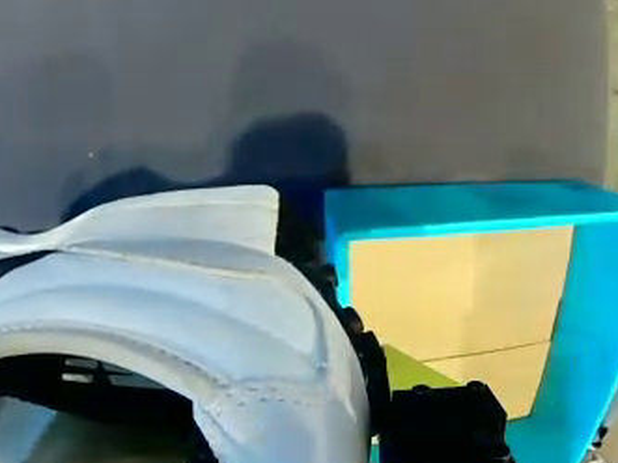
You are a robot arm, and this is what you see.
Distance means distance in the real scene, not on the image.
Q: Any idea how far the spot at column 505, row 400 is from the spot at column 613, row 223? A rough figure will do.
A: Around 0.29 metres, point to point.
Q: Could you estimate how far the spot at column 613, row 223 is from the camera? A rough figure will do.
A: 0.32 metres, roughly.
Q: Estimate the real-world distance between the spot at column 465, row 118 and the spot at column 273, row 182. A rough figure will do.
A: Roughly 0.20 metres.
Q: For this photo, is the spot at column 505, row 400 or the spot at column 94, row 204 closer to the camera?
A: I'd say the spot at column 94, row 204.
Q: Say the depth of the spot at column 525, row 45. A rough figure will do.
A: Close to 0.33 metres.
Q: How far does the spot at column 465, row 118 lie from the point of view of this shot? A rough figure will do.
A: Somewhere near 0.36 metres.
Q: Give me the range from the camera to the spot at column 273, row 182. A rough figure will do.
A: 0.38 metres, roughly.
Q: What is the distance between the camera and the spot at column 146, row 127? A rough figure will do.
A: 0.36 metres.
